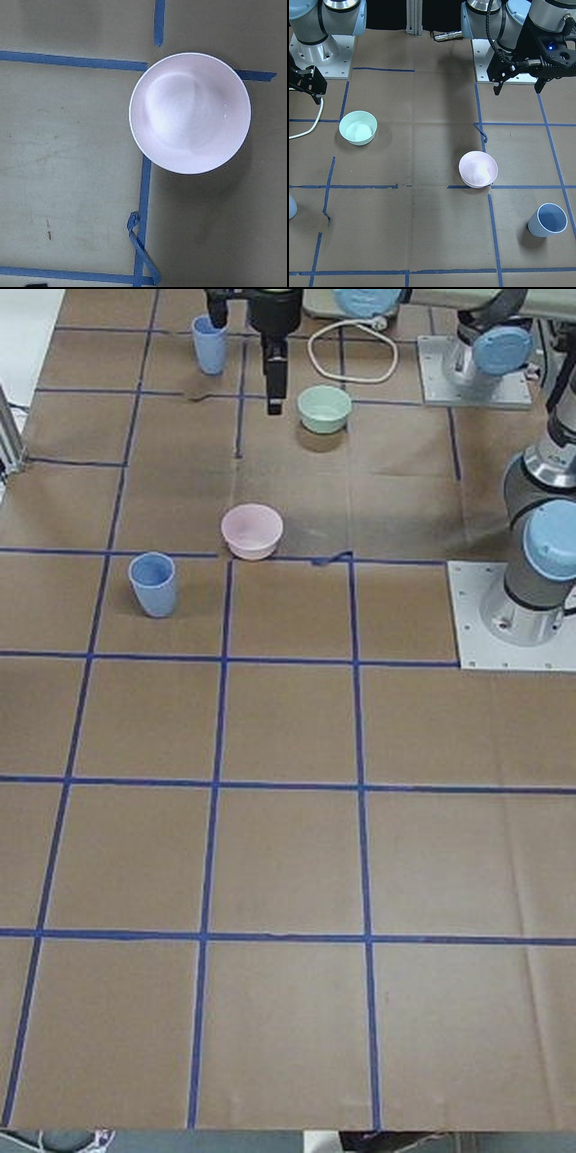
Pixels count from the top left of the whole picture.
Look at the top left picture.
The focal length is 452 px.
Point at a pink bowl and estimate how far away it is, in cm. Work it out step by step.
Position in the image: (188, 113)
Opposite edges: (129, 113), (251, 113)
Span in pixels = 251 - 129 = 122 px
True span ≈ 12.0 cm
Depth = focal length · true span / span in pixels = 452 · 12.0 / 122 = 44.5 cm
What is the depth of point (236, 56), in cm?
47.8
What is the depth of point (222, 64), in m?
0.436
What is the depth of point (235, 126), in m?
0.458
